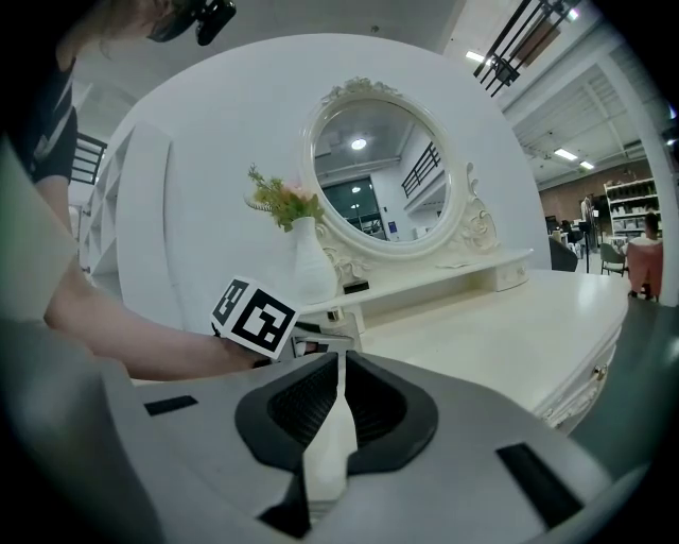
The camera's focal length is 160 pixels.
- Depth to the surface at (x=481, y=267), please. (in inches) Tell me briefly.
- Depth: 12.9 inches.
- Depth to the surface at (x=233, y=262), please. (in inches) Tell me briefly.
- Depth: 20.5 inches.
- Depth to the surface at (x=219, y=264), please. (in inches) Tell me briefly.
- Depth: 20.6 inches.
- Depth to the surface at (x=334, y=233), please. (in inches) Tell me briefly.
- Depth: 17.2 inches.
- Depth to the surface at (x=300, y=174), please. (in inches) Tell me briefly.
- Depth: 17.3 inches.
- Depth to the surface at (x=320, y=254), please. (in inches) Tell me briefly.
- Depth: 14.2 inches.
